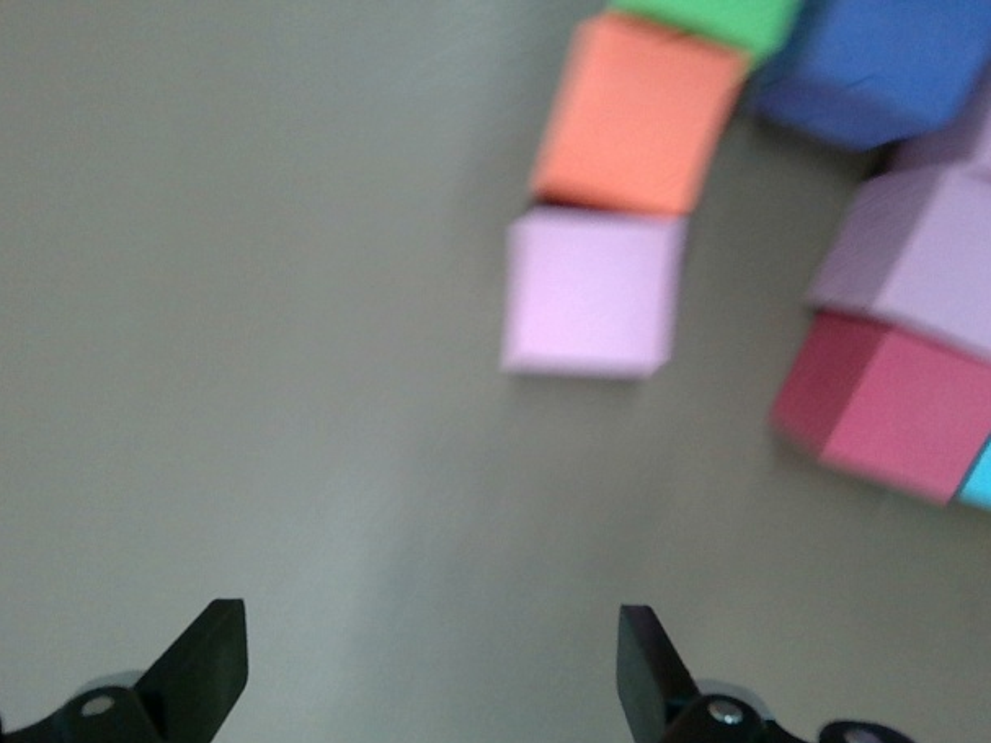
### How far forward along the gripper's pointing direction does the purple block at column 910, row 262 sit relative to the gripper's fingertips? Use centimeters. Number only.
9.4

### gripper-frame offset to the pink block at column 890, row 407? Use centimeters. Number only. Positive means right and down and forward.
(+18.4, -5.0, +10.3)

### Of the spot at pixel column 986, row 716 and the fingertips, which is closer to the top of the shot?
the fingertips

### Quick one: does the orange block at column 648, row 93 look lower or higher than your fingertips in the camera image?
higher

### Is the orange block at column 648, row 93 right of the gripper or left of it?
right

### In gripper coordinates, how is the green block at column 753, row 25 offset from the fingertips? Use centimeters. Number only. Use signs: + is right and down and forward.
(+11.4, -19.5, +8.7)

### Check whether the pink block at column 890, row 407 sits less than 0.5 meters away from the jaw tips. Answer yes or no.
yes

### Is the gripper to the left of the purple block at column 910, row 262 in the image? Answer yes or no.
yes

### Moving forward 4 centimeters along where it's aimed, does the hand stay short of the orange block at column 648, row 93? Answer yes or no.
yes

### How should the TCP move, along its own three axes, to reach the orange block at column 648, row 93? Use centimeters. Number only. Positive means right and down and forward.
(+7.7, -17.2, +9.2)

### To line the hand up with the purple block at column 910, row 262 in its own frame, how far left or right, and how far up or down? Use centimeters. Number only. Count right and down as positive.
(+18.3, -10.9)

